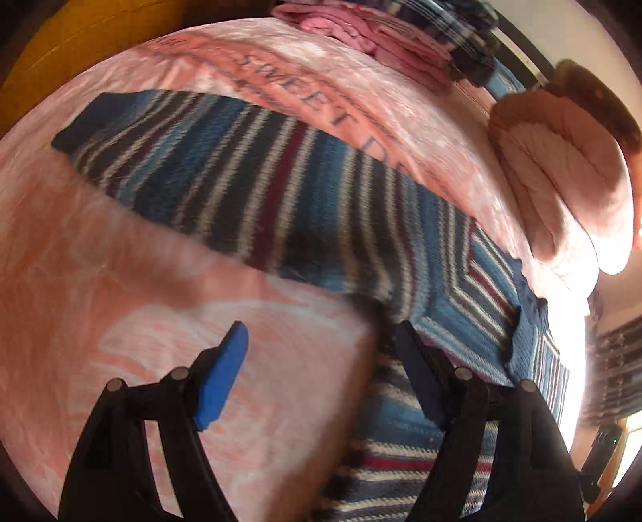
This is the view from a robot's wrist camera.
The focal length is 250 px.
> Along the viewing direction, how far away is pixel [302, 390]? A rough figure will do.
141 millimetres
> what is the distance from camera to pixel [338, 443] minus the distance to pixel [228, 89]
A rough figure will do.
-66 millimetres
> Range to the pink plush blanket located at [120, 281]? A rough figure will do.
115 millimetres
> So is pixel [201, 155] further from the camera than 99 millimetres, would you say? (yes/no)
Yes
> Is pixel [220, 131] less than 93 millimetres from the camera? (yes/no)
No
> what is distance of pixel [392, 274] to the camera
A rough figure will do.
166 millimetres
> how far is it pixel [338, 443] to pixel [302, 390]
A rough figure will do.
48 millimetres
